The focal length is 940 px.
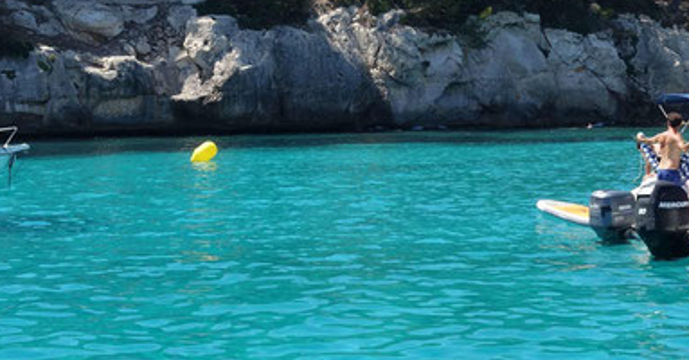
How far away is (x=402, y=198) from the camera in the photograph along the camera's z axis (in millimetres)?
21512

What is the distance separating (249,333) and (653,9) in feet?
173

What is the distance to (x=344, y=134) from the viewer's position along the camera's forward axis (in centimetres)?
4658

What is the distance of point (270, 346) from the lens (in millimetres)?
9385

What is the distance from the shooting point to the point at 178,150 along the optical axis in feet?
119

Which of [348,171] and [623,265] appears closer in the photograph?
[623,265]

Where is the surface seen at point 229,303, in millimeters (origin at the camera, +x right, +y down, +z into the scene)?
(-1367, 1450, 11304)

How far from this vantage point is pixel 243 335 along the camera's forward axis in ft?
32.2

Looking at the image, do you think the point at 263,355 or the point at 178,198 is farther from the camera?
the point at 178,198

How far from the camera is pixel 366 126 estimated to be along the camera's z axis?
164 ft

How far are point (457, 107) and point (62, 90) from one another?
20535 millimetres

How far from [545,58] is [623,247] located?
1478 inches

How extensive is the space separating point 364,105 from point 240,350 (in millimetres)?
39698

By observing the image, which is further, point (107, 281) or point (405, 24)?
point (405, 24)

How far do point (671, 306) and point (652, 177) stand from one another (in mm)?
4235

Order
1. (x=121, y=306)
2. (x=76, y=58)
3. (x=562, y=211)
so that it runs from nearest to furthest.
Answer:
(x=121, y=306) → (x=562, y=211) → (x=76, y=58)

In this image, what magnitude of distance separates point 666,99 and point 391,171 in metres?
12.7

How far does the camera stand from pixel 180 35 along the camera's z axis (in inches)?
1800

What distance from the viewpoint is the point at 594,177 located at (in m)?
25.7

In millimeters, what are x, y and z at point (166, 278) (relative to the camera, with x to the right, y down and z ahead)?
(-2415, 1315, 12892)

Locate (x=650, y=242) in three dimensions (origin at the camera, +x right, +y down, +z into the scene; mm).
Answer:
(4572, 914, 14116)

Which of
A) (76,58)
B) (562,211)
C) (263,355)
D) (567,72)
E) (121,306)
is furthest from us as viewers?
(567,72)

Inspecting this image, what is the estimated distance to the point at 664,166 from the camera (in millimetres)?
14722
